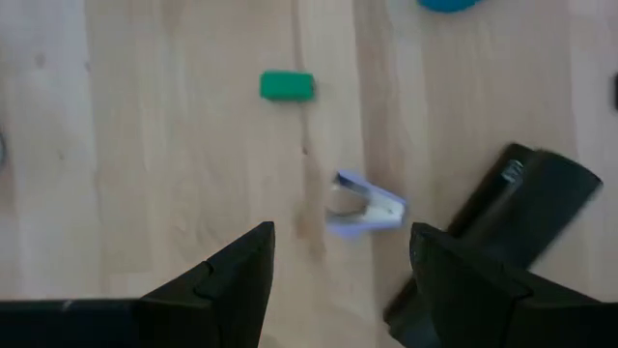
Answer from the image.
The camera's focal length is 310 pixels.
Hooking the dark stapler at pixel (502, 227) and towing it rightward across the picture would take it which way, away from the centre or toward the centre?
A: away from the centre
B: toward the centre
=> A
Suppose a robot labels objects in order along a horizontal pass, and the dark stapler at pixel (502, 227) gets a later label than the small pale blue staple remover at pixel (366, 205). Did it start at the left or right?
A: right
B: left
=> B
